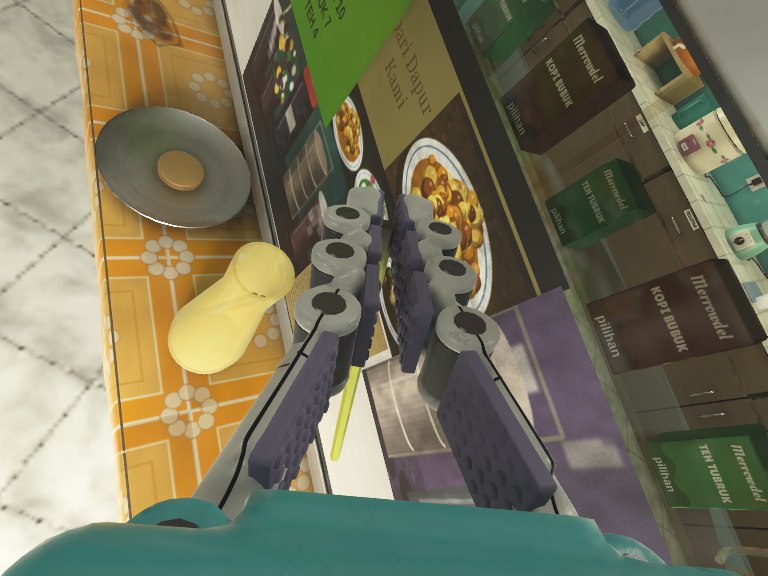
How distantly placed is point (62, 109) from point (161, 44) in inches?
36.81

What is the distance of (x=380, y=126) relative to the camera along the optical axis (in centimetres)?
38.5

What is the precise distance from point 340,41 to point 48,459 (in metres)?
1.15

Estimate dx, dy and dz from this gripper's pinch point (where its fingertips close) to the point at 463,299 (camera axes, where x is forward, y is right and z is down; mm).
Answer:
(-34, 21, 21)

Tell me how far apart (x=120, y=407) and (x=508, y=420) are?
0.50 meters

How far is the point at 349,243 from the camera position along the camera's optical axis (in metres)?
0.12

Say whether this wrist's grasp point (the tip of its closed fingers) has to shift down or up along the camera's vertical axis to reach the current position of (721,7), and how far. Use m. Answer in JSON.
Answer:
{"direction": "up", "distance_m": 0.108}

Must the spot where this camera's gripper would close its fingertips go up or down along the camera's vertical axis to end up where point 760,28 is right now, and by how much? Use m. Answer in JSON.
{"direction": "up", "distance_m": 0.092}

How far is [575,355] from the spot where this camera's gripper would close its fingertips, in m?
0.16

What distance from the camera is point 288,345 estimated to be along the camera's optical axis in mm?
571

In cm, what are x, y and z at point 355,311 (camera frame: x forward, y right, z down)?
(9.2, -0.6, 0.5)

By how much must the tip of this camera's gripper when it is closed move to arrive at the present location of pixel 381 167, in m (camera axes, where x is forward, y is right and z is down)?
(0.239, -0.003, -0.095)

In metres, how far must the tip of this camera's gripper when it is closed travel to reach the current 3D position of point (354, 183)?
0.29

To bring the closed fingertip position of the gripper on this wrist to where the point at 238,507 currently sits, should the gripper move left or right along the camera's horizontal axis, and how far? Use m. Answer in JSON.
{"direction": "left", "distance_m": 0.023}

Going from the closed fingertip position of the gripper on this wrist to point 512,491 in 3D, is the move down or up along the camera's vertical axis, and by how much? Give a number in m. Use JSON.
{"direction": "down", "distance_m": 0.052}

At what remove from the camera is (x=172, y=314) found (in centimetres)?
52.0

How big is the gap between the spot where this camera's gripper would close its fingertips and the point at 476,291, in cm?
17.2

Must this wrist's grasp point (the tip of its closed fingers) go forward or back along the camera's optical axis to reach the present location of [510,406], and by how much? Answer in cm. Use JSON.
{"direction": "back", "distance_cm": 7.0}

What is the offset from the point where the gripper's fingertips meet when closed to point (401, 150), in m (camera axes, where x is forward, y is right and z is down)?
(0.215, 0.014, -0.103)

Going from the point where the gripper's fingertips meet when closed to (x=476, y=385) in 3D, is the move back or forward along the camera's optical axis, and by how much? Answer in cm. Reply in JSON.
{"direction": "back", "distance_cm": 6.5}
